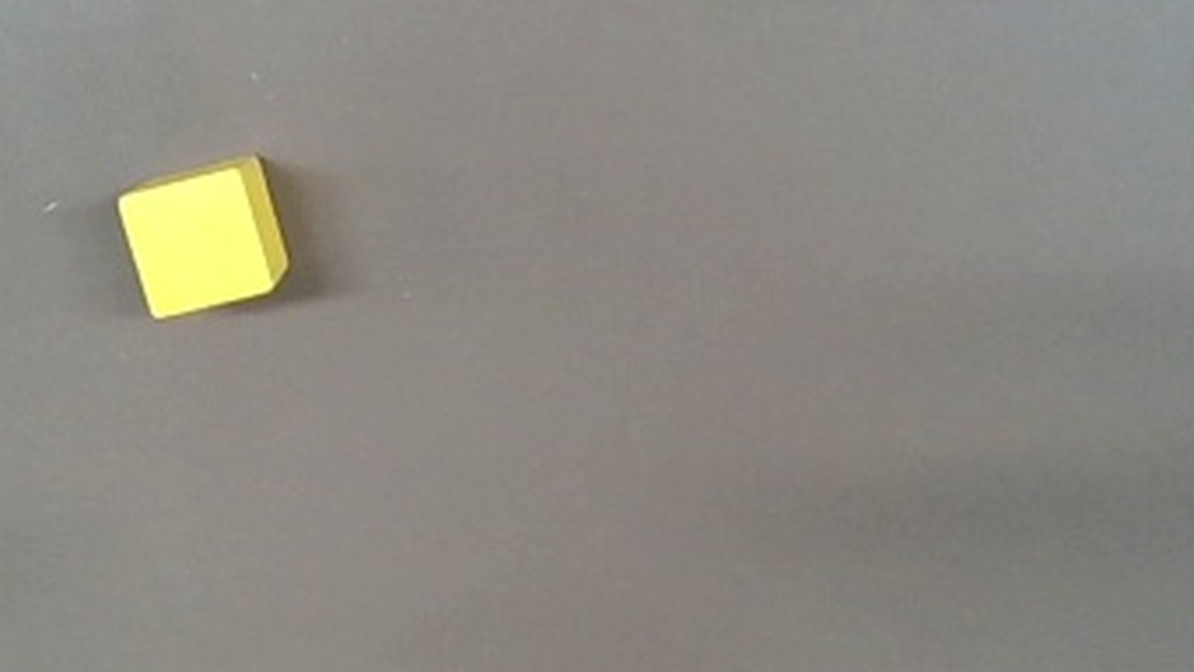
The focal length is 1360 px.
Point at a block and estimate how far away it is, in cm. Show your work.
Pixel: (204, 239)
Edges: (134, 261), (282, 218)
Apparent size = √((282 − 134)² + (261 − 218)²) = 154 px
Actual size ≈ 6.0 cm
Depth = focal length × actual size / apparent size = 1360 × 6.0 / 154 = 53.0 cm
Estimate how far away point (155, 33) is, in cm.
54.7
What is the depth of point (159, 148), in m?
0.559
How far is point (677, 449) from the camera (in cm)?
58.5
